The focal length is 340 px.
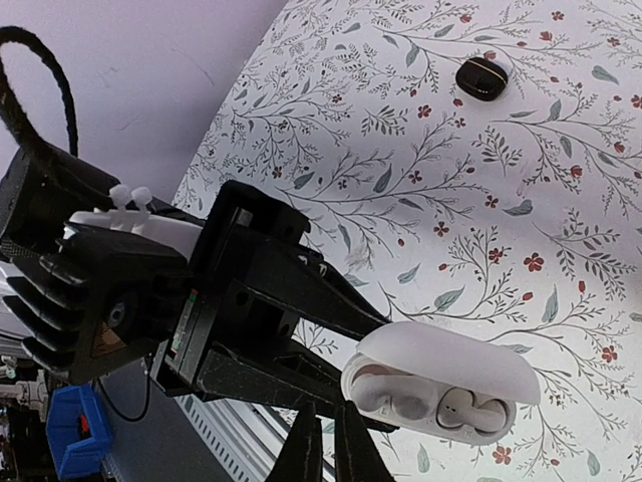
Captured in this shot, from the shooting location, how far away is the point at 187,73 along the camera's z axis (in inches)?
22.75

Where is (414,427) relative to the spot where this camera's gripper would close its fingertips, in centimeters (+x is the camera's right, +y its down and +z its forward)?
(3.1, 1.3, 1.0)

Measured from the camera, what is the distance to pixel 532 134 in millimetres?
274

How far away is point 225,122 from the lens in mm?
561

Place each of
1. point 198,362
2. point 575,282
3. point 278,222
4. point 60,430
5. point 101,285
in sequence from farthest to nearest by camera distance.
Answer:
point 60,430, point 575,282, point 278,222, point 198,362, point 101,285

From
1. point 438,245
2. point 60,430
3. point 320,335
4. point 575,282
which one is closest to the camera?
point 575,282

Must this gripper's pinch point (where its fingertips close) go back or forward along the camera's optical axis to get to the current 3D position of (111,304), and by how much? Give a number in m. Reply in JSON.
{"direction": "back", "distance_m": 0.026}

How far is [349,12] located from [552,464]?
2.036 feet

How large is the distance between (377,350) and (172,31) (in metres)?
0.66

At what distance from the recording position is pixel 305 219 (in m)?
0.17

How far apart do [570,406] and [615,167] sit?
8.21 inches

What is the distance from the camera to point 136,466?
0.50 m

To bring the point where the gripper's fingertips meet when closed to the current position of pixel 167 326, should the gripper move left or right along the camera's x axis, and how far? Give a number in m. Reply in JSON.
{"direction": "left", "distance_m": 0.050}

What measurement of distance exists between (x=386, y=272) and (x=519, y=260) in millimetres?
128

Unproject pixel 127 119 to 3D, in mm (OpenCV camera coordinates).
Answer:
(-359, -219, 536)

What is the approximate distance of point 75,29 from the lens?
389 millimetres

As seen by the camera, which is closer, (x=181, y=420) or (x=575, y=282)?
(x=575, y=282)

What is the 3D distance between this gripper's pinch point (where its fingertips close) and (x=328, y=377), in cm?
5.2

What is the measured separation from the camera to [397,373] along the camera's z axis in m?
0.10

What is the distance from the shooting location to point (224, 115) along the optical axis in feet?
1.86

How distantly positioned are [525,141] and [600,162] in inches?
3.03

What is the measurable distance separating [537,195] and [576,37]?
20.0 centimetres

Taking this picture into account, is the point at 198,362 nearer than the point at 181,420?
Yes

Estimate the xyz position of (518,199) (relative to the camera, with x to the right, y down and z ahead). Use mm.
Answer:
(176, -35, 272)

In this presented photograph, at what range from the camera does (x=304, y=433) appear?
0.07 metres

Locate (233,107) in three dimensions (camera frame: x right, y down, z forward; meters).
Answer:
(-0.156, -0.229, 0.558)
